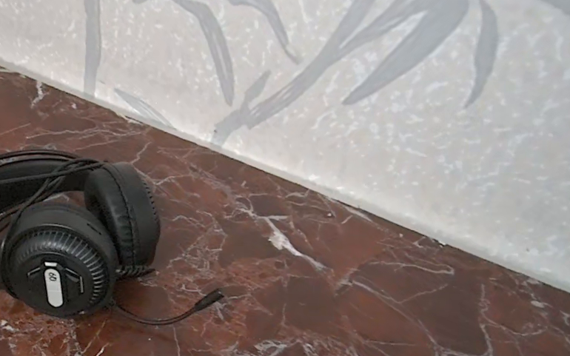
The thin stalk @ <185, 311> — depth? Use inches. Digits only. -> 18.4
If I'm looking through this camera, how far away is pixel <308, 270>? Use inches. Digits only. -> 21.9
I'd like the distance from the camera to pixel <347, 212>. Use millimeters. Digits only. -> 647
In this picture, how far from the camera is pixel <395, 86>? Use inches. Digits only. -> 24.7
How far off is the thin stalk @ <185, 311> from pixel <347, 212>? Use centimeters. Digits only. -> 25.2
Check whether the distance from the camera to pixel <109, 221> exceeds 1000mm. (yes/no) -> No.
